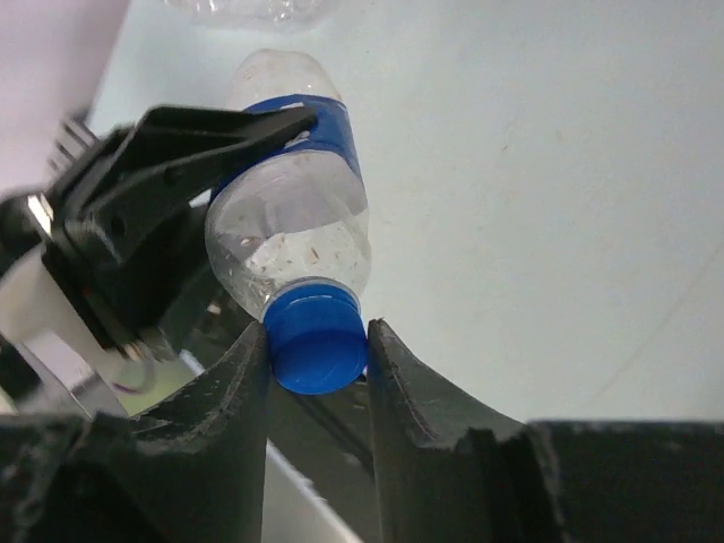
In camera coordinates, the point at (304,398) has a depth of 18.0in.
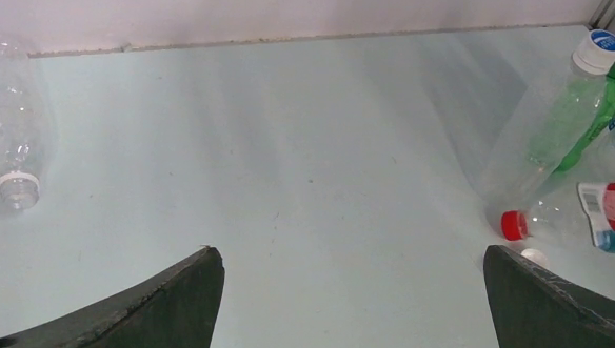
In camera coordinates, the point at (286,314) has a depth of 15.5in.
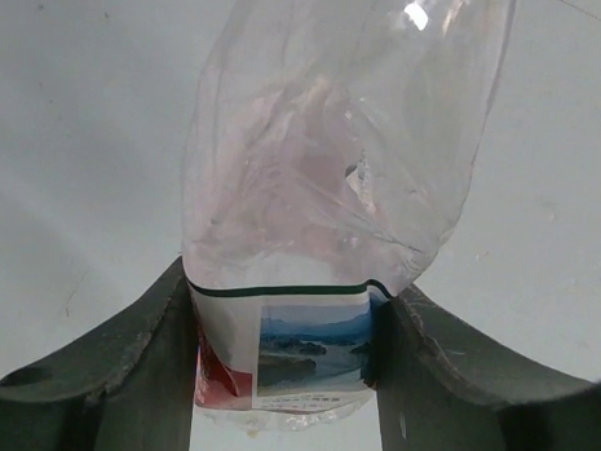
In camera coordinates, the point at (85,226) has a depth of 14.0in.
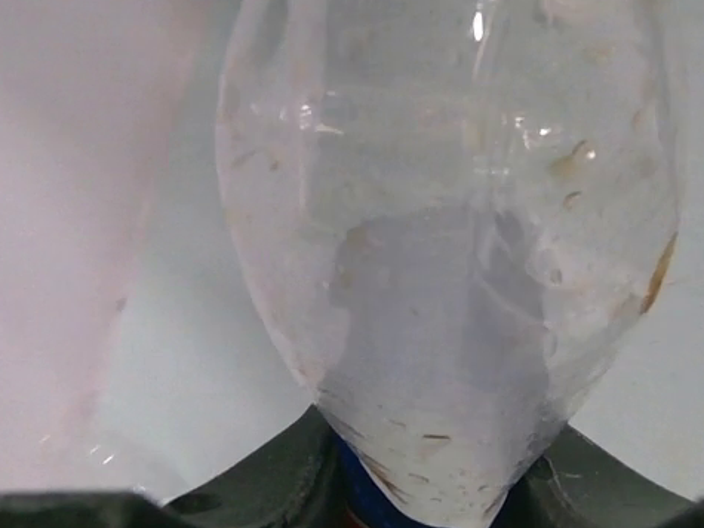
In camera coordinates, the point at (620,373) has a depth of 11.4in.
